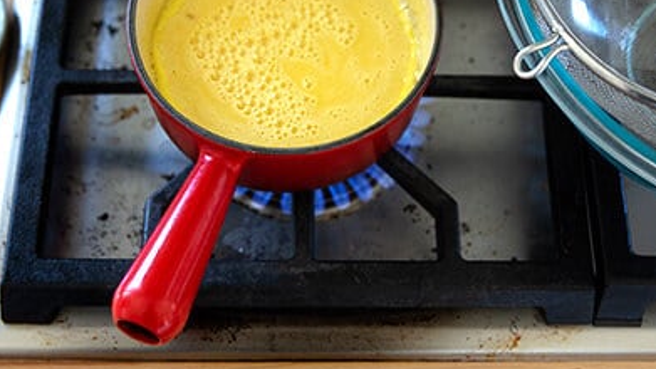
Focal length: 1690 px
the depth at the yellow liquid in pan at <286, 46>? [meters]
0.840
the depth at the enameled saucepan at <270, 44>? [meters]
0.841
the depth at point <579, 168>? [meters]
0.841
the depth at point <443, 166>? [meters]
0.867
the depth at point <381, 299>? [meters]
0.800
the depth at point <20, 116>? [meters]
0.857
